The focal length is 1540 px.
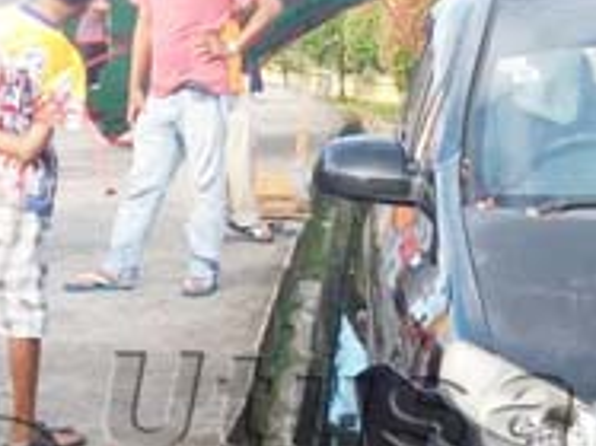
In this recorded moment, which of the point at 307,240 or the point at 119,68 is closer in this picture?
the point at 307,240

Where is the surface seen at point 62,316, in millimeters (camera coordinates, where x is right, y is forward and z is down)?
(-1009, 6877, 412)

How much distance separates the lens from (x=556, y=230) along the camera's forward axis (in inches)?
126

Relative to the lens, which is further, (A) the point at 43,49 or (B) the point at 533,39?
(A) the point at 43,49

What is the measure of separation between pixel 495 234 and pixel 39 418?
2.48 metres

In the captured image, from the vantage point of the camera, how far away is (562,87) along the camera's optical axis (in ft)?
12.4

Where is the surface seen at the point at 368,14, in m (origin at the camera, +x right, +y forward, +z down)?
(0.92, 20.15, -2.68)

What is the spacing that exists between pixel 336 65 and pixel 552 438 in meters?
19.6

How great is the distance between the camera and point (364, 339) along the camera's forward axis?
4.15 m

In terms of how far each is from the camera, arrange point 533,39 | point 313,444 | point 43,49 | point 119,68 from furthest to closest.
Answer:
1. point 119,68
2. point 313,444
3. point 43,49
4. point 533,39

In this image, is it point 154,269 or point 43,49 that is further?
point 154,269

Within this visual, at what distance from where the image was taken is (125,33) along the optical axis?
520 inches

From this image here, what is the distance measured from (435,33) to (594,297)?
200 centimetres

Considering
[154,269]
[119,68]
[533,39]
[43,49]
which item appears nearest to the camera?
[533,39]

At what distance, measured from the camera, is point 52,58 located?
4791 mm

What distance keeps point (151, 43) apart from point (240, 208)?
1974 mm

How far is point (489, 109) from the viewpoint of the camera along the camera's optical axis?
12.3 feet

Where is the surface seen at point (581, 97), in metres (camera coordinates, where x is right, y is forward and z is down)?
(0.69, 3.76, -0.31)

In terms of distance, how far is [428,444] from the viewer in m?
2.80

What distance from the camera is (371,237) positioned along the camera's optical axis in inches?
177

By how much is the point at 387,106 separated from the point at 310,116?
1.97 metres

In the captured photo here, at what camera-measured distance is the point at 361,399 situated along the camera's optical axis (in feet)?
11.3

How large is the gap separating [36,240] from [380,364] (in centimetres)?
168
